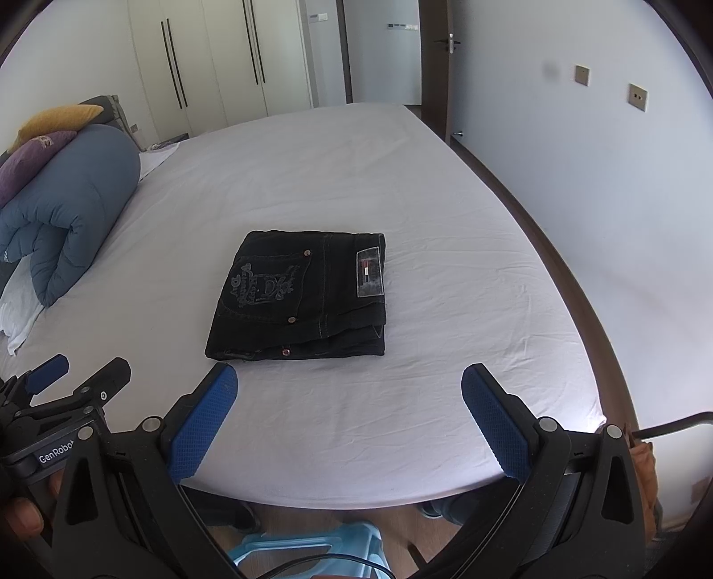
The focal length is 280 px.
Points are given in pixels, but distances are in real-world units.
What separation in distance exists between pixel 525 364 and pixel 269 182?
0.730m

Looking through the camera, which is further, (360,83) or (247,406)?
(360,83)

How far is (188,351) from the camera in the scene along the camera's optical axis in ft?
1.230

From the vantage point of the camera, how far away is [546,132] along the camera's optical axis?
1028 mm

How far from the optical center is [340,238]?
0.438 metres

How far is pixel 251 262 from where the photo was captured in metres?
0.431

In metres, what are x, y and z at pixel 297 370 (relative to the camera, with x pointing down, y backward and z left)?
(0.105, -0.339, 0.066)

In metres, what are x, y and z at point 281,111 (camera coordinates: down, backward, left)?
(-1.641, -2.115, 0.618)

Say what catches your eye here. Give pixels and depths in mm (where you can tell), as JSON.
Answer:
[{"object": "light blue stool", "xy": [312, 552]}, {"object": "wall", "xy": [601, 178]}, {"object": "rolled blue duvet", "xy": [67, 209]}, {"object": "white bed sheet", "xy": [445, 249], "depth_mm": 452}]

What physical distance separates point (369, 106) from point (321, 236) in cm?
126.3

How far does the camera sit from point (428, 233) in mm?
485

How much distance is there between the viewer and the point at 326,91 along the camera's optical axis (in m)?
2.364

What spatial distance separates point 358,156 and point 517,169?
4.362ft

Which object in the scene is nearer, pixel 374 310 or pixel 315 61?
pixel 374 310

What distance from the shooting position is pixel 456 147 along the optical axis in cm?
223.1

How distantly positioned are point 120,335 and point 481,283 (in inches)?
26.38

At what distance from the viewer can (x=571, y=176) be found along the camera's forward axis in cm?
96.0

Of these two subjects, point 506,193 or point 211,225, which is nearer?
point 211,225
